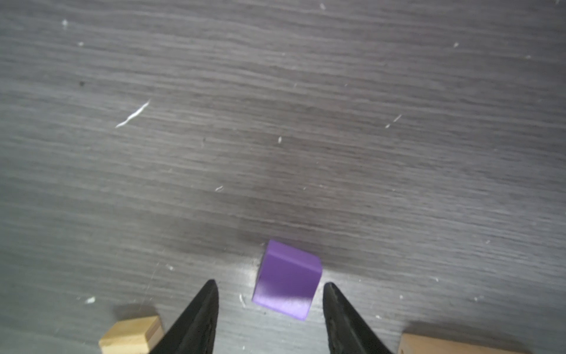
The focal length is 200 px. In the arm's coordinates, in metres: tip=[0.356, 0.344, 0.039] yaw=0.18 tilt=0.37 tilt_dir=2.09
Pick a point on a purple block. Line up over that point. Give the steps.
Purple block: at (286, 282)
Going straight down, the gripper lands at: (271, 280)
Offset right in the image ≈ 0.007 m
Offset up in the image ≈ 0.000 m
Image right, in the arm's axes = (cos(yaw), sin(yaw)) = (cos(0.18), sin(0.18)) = (0.984, 0.179)
Image up, in the arm's axes = (-sin(yaw), cos(yaw)) = (-0.179, 0.984)
Move = offset right · image right + offset up · image up = 0.007 · (0.984, 0.179) + 0.000 · (-0.179, 0.984) = (0.007, 0.001) m
Target = tip + move = (0.356, 0.344) + (0.007, 0.001) = (0.363, 0.345) m
Distance to move = √(0.007² + 0.001²) = 0.007 m
Already lined up (within 0.02 m)? 0.007 < 0.02, so yes
